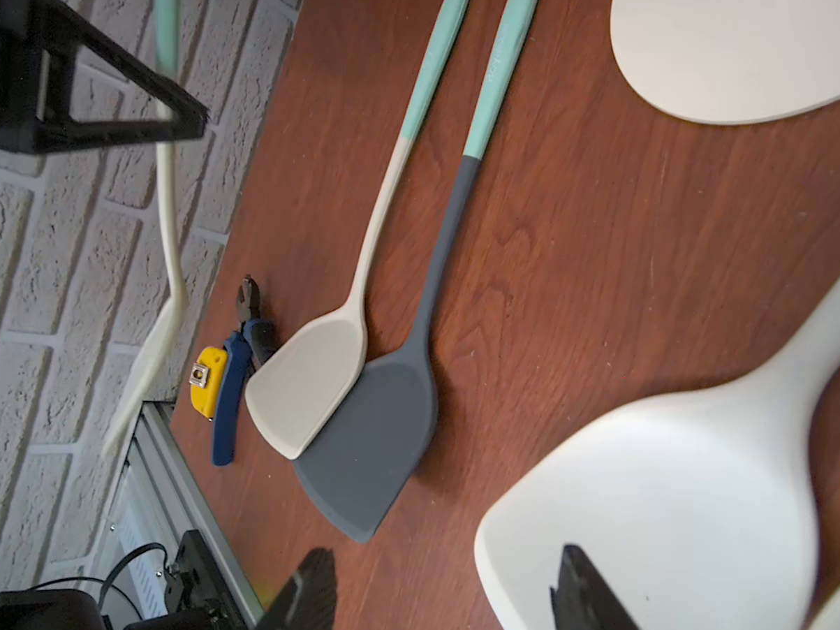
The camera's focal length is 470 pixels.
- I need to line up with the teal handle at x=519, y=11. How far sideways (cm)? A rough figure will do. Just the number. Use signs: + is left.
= -4
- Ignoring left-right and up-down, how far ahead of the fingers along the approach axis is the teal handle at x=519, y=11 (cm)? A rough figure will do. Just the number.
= 25
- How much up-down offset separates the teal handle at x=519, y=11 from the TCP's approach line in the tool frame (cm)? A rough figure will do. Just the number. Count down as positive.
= -11
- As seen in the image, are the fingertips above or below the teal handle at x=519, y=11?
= below
